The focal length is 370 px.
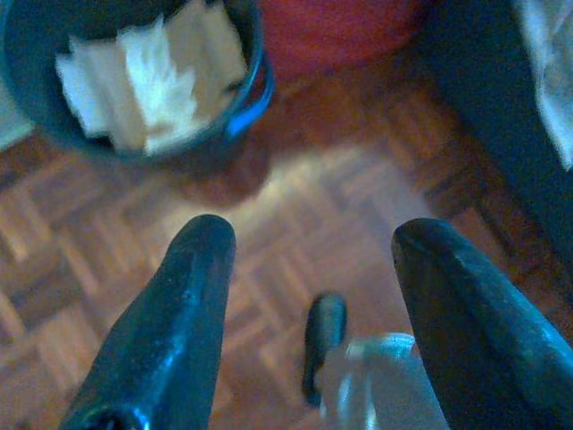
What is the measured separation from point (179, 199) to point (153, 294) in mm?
621

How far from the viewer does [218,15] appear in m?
0.484

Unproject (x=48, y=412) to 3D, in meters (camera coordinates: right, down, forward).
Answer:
(-0.404, 0.329, 0.613)

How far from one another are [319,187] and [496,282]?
0.604 metres

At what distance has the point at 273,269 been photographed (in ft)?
2.141

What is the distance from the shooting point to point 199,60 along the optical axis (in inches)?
20.26

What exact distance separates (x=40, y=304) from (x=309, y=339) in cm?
46.7

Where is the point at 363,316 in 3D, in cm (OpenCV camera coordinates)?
(12.8, 17.6, 64.3)

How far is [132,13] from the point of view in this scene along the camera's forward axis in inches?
20.31

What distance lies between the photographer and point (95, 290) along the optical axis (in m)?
0.640

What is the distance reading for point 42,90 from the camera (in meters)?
0.443

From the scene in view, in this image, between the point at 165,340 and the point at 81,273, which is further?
the point at 81,273

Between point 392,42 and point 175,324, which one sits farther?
point 392,42

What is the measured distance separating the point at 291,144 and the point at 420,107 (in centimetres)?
25.3

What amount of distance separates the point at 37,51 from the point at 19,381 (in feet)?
1.738

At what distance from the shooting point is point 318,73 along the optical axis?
2.239 feet

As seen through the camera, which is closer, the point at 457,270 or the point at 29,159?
the point at 457,270

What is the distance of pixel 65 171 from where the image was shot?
659mm

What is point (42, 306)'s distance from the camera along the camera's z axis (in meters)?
0.630

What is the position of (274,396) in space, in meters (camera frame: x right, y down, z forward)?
(-0.026, 0.307, 0.624)

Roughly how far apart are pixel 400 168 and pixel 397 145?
0.146ft
